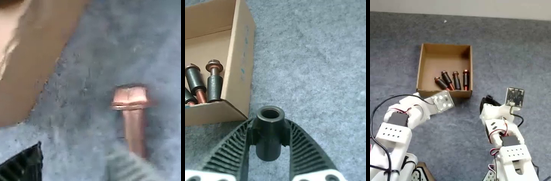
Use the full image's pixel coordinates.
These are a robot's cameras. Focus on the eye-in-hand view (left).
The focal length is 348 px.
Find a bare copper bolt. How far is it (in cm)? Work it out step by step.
Location: (131, 114)
Opposite edges: (127, 144), (131, 86)
Size in the image = √((131 − 127)² + (144 − 86)²) = 58 px
Physical size ≈ 2.6 cm
Depth = focal length × physical size / size in the image = 348 × 2.6 / 58 = 15.6 cm
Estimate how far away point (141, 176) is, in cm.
11.0
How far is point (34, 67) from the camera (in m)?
0.157
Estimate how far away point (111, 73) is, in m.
0.162
